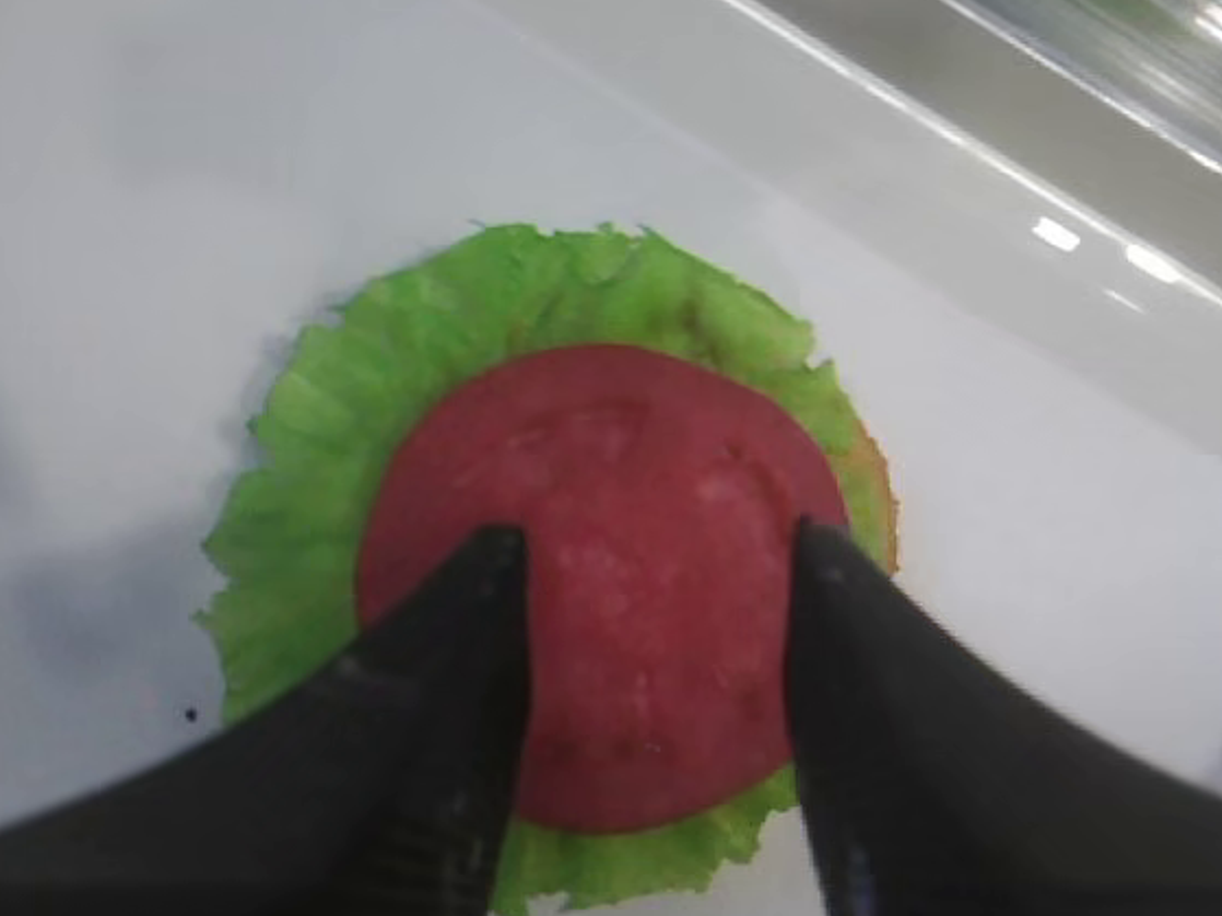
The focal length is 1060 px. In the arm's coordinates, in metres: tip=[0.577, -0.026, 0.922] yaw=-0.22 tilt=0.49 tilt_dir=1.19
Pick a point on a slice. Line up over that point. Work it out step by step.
Slice: pixel (619, 508)
Where the gripper would land: (638, 578)
Gap right in the image ~ -0.003 m
Gap up in the image ~ 0.011 m
Image right, in the arm's axes = (cos(yaw), sin(yaw)) = (cos(-0.22), sin(-0.22)) = (0.976, -0.218)
Image up, in the arm's axes = (-sin(yaw), cos(yaw)) = (0.218, 0.976)
Move = gap right * image right + gap up * image up = -0.003 * (0.976, -0.218) + 0.011 * (0.218, 0.976) = (-0.001, 0.011) m
New position = tip + move = (0.577, -0.026) + (-0.001, 0.011) = (0.576, -0.015) m
Length of the move = sqrt((-0.001)**2 + 0.011**2) = 0.011 m
Already lined up (within 0.02 m)? 0.011 < 0.02, so yes
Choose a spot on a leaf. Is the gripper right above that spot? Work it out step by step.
Leaf: pixel (309, 486)
Where the gripper would land: (638, 578)
Gap right in the image ~ -0.055 m
Gap up in the image ~ 0.014 m
Image right, in the arm's axes = (cos(yaw), sin(yaw)) = (cos(-0.22), sin(-0.22)) = (0.976, -0.218)
Image up, in the arm's axes = (-sin(yaw), cos(yaw)) = (0.218, 0.976)
Move = gap right * image right + gap up * image up = -0.055 * (0.976, -0.218) + 0.014 * (0.218, 0.976) = (-0.051, 0.026) m
New position = tip + move = (0.577, -0.026) + (-0.051, 0.026) = (0.526, 0.000) m
Length of the move = sqrt((-0.051)**2 + 0.026**2) = 0.057 m
Lined up (within 0.02 m)? 0.057 >= 0.02, so no
